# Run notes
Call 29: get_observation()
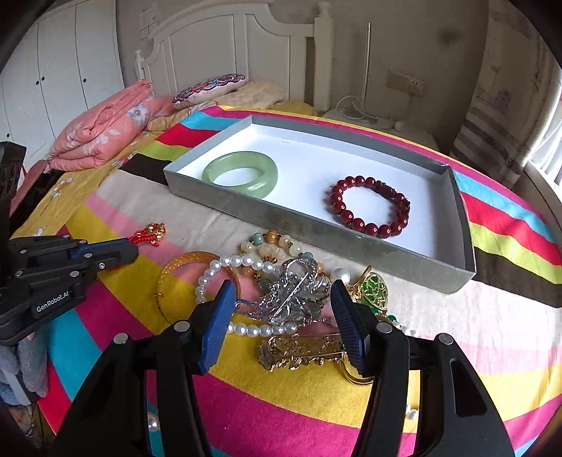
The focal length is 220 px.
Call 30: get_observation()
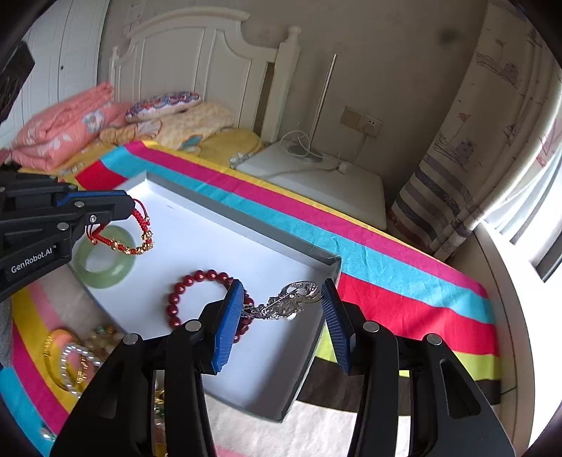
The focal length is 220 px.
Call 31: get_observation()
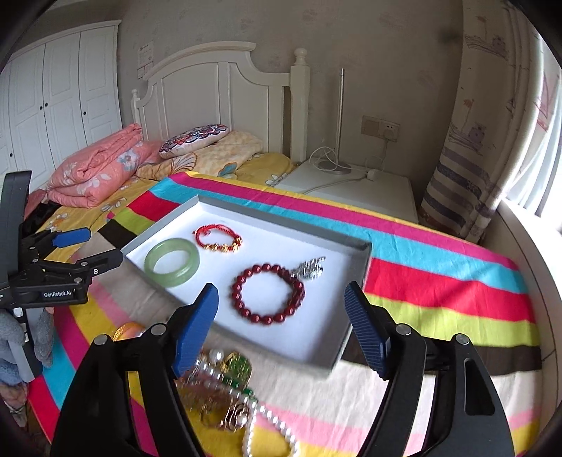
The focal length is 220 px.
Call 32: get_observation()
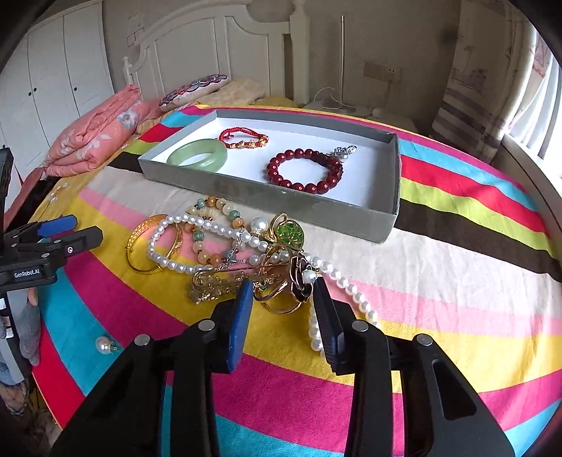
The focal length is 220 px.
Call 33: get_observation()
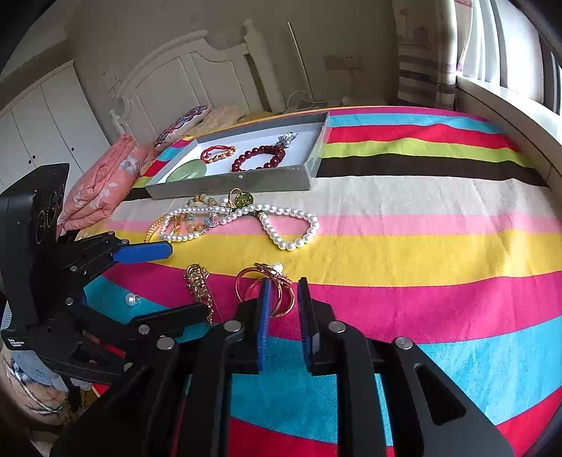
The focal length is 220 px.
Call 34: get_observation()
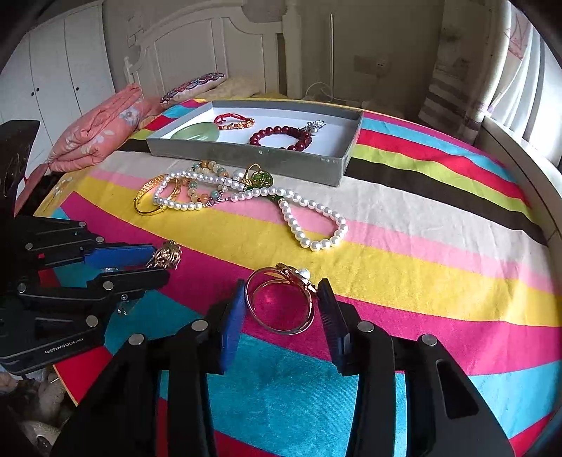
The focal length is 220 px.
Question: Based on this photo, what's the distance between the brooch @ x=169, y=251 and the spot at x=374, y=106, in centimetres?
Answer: 104.8 centimeters

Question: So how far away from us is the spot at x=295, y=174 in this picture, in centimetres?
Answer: 20.8 centimeters

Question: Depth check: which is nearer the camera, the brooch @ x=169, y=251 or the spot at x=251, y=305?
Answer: The spot at x=251, y=305

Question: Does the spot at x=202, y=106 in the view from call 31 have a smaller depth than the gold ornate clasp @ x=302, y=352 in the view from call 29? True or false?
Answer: False

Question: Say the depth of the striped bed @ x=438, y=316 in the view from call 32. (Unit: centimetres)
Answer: 11.4 centimeters

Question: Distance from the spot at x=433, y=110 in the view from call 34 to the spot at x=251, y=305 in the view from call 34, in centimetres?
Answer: 83.6 centimeters

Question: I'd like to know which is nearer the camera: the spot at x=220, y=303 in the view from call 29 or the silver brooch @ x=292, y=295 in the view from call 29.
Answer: The spot at x=220, y=303 in the view from call 29

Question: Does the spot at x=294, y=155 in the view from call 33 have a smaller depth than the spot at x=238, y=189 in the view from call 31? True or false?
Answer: True

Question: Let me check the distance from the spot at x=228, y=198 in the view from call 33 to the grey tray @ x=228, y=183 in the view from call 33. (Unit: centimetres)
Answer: 2.9 centimeters

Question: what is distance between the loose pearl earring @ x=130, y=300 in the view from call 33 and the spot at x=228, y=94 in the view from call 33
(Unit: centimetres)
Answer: 122.1 centimeters

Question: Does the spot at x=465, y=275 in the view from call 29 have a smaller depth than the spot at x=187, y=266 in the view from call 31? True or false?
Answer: True

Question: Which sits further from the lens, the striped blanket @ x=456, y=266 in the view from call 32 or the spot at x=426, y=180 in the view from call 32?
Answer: The spot at x=426, y=180 in the view from call 32

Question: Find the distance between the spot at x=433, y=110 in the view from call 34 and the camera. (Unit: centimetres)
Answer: 53.4 centimeters

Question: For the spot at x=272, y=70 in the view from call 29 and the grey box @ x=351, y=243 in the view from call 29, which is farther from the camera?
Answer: The spot at x=272, y=70 in the view from call 29

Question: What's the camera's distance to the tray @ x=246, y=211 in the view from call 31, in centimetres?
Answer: 32.1 centimeters

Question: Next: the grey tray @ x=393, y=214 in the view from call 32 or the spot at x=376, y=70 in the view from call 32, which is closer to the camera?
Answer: The grey tray @ x=393, y=214 in the view from call 32

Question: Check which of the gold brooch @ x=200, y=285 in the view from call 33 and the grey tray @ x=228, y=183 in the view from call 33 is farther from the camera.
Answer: The grey tray

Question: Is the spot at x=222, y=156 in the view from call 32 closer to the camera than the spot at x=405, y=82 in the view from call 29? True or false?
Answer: True

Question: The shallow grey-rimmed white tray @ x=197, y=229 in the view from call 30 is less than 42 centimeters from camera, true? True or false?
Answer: True

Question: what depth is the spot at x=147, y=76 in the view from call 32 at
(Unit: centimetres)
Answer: 107.9 centimeters

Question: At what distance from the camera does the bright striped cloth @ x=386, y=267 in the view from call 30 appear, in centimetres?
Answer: 27.1 centimeters

